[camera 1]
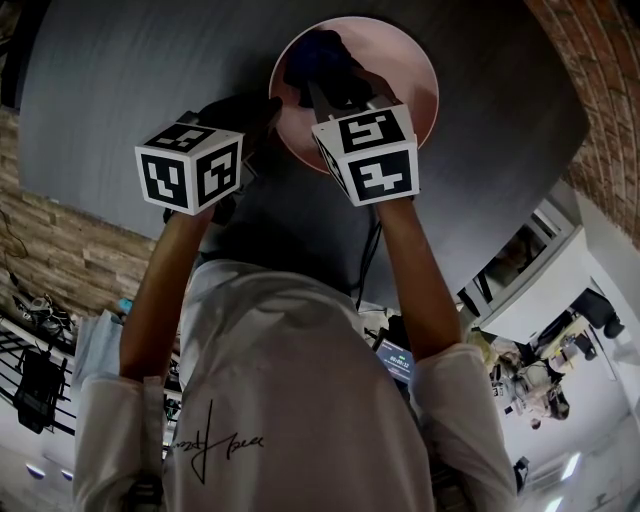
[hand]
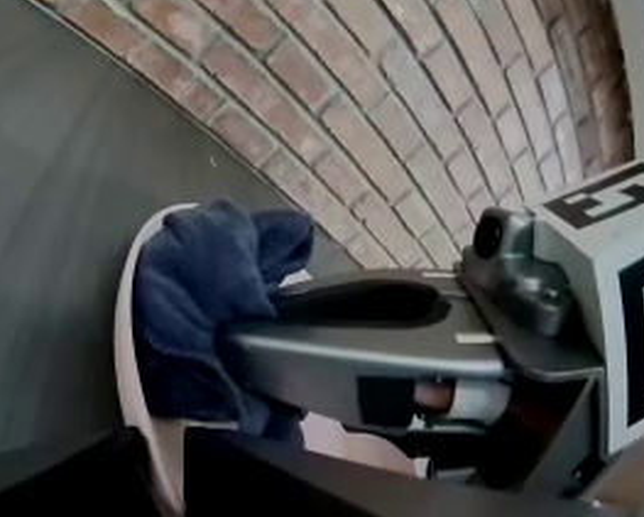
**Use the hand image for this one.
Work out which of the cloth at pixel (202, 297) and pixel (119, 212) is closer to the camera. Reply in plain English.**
The cloth at pixel (202, 297) sits closer.

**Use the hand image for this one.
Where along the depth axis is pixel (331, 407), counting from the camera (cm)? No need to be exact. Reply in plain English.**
Somewhere near 13 centimetres.

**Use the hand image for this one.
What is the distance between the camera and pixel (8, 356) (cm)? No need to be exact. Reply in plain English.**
Approximately 9 centimetres.

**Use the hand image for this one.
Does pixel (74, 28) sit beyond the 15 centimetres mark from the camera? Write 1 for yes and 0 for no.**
1

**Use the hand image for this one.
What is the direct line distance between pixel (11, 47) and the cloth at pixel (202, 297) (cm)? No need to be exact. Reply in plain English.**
Roughly 28 centimetres.

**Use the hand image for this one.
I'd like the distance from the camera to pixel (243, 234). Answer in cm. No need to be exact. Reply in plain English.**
15 centimetres.

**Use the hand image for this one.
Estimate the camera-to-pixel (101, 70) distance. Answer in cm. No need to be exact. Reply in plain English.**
Its depth is about 33 centimetres.

